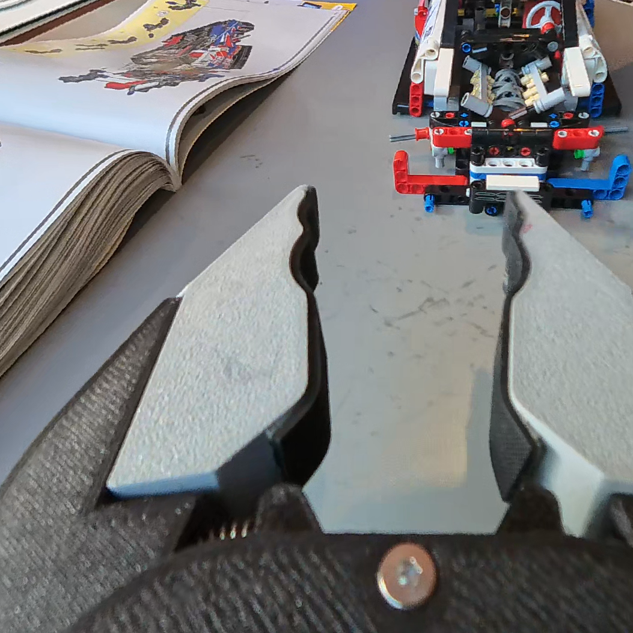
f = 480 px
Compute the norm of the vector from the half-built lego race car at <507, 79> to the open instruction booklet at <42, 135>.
10.1 inches.
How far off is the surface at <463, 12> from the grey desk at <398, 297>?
7.3 inches.
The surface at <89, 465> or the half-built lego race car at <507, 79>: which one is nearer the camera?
The surface at <89, 465>.
